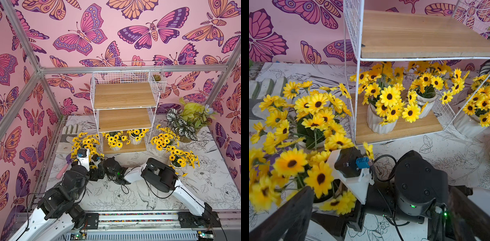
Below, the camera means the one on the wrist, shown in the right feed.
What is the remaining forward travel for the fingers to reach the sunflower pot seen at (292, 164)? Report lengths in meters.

0.074 meters.

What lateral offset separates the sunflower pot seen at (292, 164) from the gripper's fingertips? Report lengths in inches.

Left 4.7 inches.

